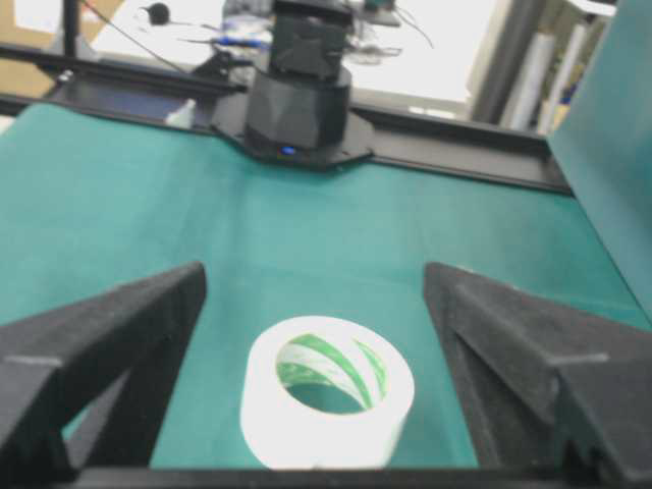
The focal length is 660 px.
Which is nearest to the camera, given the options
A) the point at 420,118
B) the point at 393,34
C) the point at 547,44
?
the point at 420,118

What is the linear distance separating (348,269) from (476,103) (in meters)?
1.604

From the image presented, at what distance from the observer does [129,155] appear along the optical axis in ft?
2.407

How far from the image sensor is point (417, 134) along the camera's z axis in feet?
3.009

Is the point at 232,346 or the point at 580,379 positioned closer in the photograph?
the point at 580,379

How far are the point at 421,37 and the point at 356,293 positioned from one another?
952mm

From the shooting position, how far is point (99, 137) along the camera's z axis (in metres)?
0.755

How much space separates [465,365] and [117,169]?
2.076 feet

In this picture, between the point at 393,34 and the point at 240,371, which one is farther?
the point at 393,34

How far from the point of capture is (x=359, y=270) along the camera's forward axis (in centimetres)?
62.8

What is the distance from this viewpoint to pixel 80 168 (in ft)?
2.265

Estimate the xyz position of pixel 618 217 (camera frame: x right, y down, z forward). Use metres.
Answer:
(0.323, -0.040, 0.722)

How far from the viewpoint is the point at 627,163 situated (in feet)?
2.397

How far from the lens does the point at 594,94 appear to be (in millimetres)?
835

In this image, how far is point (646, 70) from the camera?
73.0cm

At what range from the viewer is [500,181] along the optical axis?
33.08 inches

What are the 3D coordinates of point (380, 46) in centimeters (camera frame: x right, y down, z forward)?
(10.9, -39.1, 124.5)

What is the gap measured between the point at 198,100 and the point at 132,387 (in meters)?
0.805

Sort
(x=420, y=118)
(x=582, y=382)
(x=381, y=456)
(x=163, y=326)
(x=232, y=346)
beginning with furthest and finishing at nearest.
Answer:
1. (x=420, y=118)
2. (x=232, y=346)
3. (x=381, y=456)
4. (x=163, y=326)
5. (x=582, y=382)

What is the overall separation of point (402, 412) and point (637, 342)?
339mm

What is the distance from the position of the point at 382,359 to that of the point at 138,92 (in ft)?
1.921

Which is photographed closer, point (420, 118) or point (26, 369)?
point (26, 369)

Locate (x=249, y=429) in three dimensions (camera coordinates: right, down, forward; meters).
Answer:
(-0.048, 0.115, 0.437)
